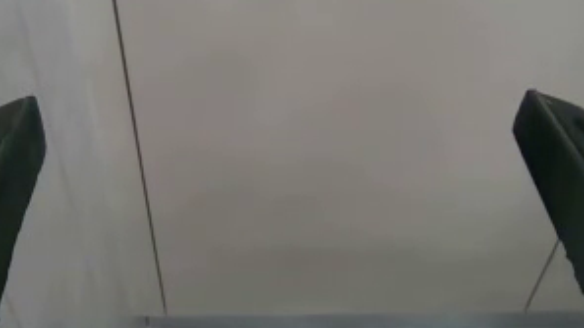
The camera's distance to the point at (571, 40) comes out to 49.8 cm.
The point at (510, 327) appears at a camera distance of 81.9 cm.
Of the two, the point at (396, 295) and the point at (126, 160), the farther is the point at (396, 295).
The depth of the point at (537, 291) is 73.9 cm.
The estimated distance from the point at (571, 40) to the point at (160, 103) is 32.1 cm.
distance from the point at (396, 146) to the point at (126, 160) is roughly 23.4 cm
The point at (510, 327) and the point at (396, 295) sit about 18.8 cm from each other.
